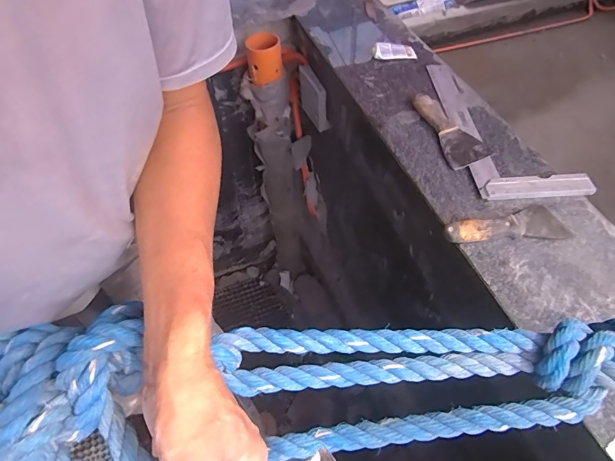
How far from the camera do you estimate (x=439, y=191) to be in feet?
2.026

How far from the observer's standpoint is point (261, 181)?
134.7 cm

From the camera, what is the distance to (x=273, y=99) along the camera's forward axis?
40.49 inches

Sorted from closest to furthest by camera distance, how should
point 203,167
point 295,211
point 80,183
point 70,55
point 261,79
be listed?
point 70,55 → point 80,183 → point 203,167 → point 261,79 → point 295,211

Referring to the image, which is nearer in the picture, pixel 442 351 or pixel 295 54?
pixel 442 351

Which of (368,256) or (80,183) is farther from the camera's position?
(368,256)

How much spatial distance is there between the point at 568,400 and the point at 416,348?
135mm

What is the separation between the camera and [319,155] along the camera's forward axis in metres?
1.252

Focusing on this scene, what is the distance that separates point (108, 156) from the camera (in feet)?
0.823

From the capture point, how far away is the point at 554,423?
347mm

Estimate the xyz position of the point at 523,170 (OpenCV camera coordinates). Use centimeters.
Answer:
(35.0, -9.7, 64.4)

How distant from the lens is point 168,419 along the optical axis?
25.5 centimetres

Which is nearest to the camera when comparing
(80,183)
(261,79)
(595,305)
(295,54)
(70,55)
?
(70,55)

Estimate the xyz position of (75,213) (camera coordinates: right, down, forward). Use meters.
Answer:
(-0.150, -0.011, 0.249)

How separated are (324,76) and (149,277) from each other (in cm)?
70.6

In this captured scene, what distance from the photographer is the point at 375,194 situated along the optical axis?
0.803 metres

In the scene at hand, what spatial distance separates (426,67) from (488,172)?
31.6 cm

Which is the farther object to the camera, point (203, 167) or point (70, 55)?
point (203, 167)

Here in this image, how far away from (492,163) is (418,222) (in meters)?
0.151

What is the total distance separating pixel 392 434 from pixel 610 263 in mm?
414

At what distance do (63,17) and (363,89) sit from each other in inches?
26.74

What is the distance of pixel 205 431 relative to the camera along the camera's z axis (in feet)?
0.843

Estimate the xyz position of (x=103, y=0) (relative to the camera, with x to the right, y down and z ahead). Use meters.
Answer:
(-0.098, -0.111, 0.185)
